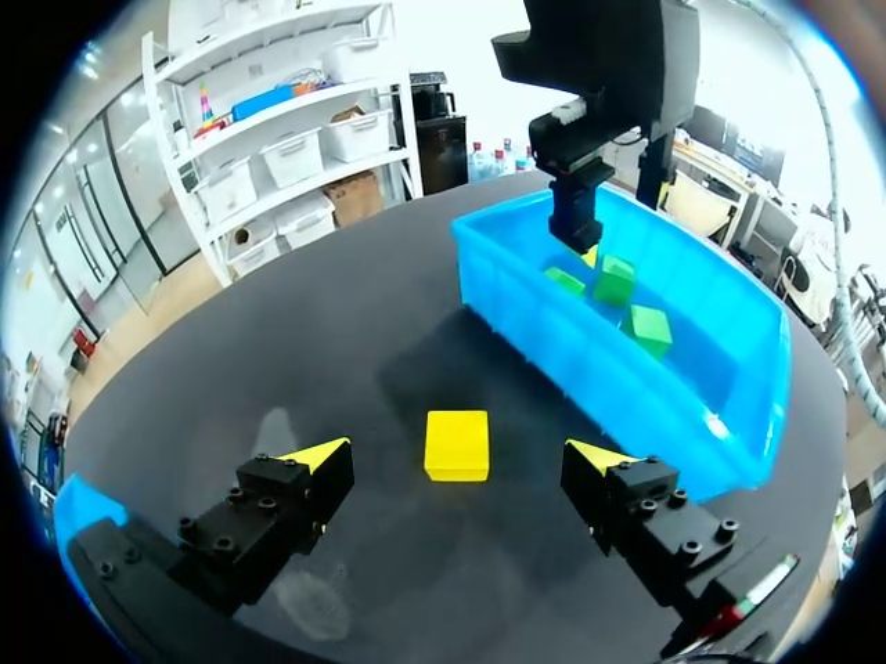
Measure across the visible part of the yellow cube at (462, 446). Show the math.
Actual size ≈ 3.0 cm
Edges: (425, 446), (489, 446)
Apparent size = 489 - 425 = 64 px
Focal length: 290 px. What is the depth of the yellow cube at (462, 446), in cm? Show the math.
Distance from the camera = focal length * actual size / apparent size = 290 * 3.0 / 64 = 13.6 cm
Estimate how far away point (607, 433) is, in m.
0.151
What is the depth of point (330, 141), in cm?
106.5
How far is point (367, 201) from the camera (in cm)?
143.9
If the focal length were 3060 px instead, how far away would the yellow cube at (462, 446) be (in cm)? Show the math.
Distance from the camera = focal length * actual size / apparent size = 3060 * 3.0 / 64 = 143.4 cm
